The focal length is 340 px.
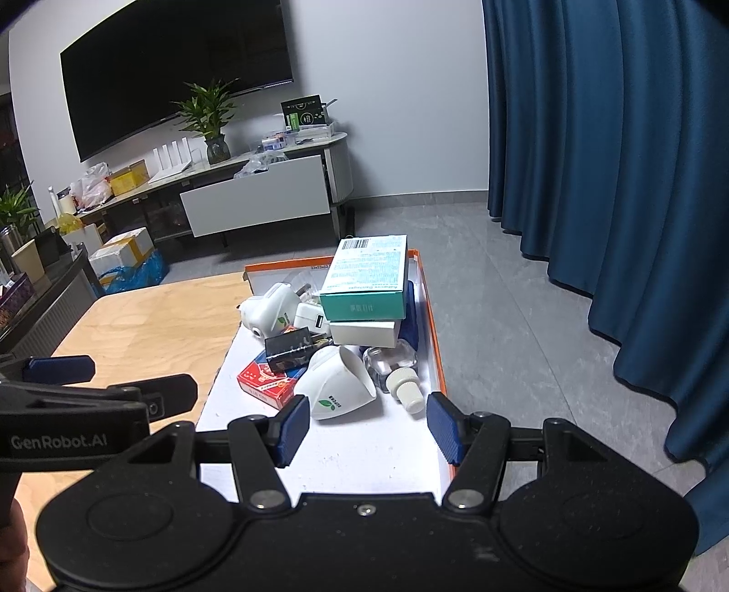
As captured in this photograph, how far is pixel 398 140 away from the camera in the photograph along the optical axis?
4.719 feet

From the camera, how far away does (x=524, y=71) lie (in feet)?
2.890

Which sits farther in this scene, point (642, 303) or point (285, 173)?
point (285, 173)

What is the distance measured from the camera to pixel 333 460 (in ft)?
0.811

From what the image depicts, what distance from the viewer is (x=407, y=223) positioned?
1498 millimetres

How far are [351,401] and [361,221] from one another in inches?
55.49

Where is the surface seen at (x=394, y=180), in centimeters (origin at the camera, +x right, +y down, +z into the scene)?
(12.8, -69.8, 158.2)

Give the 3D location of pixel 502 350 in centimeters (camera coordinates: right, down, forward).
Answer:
(34.2, 7.5, 82.1)

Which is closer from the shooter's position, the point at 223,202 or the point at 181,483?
the point at 181,483

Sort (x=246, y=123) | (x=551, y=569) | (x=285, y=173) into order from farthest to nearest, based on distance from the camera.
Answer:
(x=246, y=123), (x=285, y=173), (x=551, y=569)

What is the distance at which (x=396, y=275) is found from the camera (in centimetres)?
27.9

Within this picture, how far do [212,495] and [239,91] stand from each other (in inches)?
65.04

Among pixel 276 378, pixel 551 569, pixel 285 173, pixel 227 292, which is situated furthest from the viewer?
pixel 285 173

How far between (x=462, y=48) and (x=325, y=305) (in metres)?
1.521

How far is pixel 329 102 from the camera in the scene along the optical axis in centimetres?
131.7

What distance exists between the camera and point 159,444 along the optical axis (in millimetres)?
73

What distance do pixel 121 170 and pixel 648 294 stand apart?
212.3 cm

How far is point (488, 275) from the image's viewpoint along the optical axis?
1.101 meters

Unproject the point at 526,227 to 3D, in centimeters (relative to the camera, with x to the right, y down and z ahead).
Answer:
(57.7, -34.3, 111.9)

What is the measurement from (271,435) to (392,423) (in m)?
0.190

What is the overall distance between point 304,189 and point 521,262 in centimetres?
83.7

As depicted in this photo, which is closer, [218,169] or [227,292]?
[227,292]

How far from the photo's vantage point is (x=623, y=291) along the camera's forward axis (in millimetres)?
695
